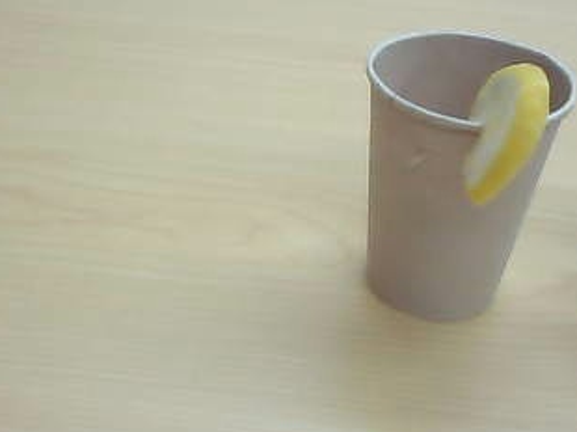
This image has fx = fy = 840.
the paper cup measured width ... 6 cm
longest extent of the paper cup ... 11 cm
